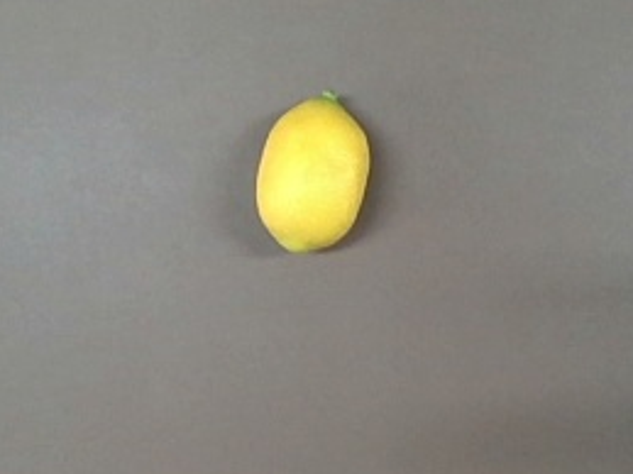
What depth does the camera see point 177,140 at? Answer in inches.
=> Approx. 23 inches
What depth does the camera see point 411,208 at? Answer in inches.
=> Approx. 23 inches
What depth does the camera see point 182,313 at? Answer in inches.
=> Approx. 23 inches
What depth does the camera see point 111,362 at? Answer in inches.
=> Approx. 23 inches
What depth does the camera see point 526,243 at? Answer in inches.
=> Approx. 23 inches
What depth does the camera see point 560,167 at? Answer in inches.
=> Approx. 23 inches
